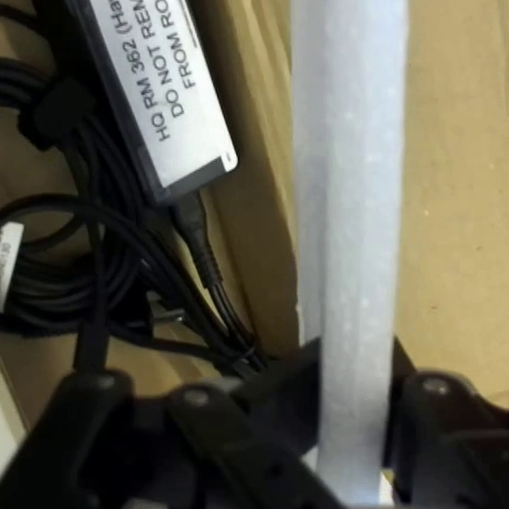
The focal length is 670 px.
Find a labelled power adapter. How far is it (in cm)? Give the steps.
Location: (163, 70)
Opposite edges: (101, 79), (200, 43)
Apparent size = sqrt((200 - 101)^2 + (79 - 43)^2) = 105 px
True size: about 3.8 cm
Depth = focal length * true size / apparent size = 670 * 3.8 / 105 = 24.2 cm
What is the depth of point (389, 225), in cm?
12.2
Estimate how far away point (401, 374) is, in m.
0.138
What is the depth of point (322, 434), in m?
0.104
